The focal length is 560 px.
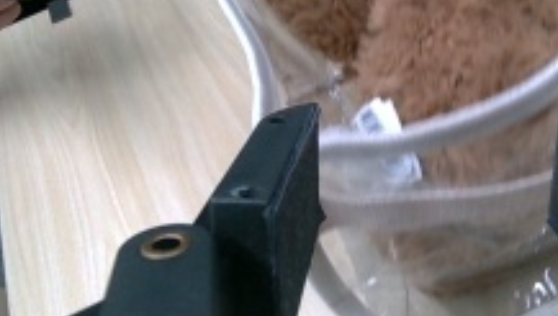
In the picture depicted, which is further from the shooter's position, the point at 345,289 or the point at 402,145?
the point at 345,289

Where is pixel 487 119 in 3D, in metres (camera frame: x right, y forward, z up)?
(0.053, 0.135, 0.010)

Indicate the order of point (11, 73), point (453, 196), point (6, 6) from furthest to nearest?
point (11, 73) → point (6, 6) → point (453, 196)

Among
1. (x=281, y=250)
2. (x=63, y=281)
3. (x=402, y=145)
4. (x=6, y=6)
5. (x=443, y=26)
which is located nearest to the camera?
(x=281, y=250)

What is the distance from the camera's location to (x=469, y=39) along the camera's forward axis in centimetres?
20.8

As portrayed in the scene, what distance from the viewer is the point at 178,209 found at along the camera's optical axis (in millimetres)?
417

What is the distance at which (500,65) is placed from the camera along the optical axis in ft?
0.658

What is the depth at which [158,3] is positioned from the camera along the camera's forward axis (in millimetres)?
606

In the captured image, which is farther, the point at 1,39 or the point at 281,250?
the point at 1,39

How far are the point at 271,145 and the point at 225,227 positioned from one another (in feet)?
0.062

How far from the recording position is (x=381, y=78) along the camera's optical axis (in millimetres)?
228

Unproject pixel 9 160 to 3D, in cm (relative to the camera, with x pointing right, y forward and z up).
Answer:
(-21.7, 50.8, 0.0)

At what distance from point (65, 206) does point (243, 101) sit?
15.1 cm

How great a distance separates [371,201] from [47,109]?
43.8 cm

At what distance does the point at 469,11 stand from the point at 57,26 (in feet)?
1.713

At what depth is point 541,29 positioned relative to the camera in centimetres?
20.3

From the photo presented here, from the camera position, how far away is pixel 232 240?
0.246ft

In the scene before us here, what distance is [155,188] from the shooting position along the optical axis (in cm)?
43.8

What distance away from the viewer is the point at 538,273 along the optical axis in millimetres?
303

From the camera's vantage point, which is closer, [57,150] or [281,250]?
[281,250]

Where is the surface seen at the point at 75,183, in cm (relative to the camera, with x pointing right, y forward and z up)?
(-15.1, 46.6, -1.8)

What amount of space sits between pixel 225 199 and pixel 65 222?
0.398 meters

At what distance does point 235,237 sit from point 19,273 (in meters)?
0.395
